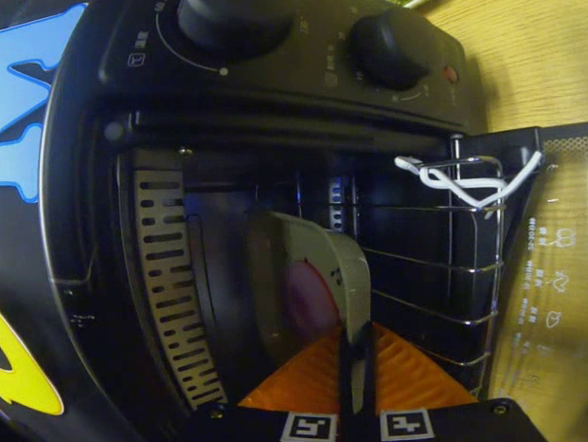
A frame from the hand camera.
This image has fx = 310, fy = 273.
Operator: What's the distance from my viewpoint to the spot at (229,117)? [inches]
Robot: Looks like 3.3 inches.
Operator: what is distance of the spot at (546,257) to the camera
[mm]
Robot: It's about 108 millimetres away.
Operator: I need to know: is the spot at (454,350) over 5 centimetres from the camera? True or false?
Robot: True.
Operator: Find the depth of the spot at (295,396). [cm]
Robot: Close to 8.7 centimetres.
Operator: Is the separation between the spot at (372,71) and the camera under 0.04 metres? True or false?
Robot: False.
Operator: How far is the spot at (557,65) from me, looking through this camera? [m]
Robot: Estimated at 0.086 metres.
